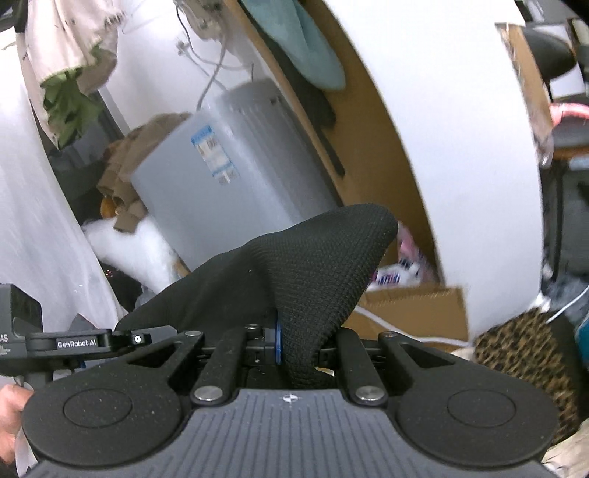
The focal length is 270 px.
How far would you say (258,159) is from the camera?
615 millimetres

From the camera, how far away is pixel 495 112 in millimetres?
283

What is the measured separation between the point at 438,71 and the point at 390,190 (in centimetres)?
45.6

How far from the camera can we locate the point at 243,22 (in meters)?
0.56

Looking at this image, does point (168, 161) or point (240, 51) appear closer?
point (168, 161)

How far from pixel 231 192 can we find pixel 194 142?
155 mm

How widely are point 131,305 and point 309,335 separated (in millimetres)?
1123

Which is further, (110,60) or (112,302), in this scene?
(112,302)

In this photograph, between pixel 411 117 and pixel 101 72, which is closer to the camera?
pixel 411 117

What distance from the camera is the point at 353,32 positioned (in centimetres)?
29.2

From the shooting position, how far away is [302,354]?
0.301ft

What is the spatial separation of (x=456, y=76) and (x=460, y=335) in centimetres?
54.5

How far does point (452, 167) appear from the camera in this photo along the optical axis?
35.7 centimetres

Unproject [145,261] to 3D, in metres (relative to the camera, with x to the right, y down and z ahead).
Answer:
(-0.491, 0.039, 0.828)

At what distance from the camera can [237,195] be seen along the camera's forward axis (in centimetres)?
64.4

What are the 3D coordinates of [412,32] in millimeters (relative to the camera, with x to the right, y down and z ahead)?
(167, -302, 263)

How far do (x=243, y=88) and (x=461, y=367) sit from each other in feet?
2.49

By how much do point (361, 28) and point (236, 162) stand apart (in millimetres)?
399

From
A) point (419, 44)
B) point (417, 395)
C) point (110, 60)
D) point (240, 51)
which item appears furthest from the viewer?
point (240, 51)

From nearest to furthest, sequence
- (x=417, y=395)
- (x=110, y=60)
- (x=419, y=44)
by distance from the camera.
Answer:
1. (x=417, y=395)
2. (x=419, y=44)
3. (x=110, y=60)

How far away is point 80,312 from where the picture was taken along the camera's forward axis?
763mm

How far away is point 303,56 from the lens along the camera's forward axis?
1.660 feet

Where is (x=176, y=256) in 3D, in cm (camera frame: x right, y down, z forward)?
(-39.3, 2.4, 87.7)
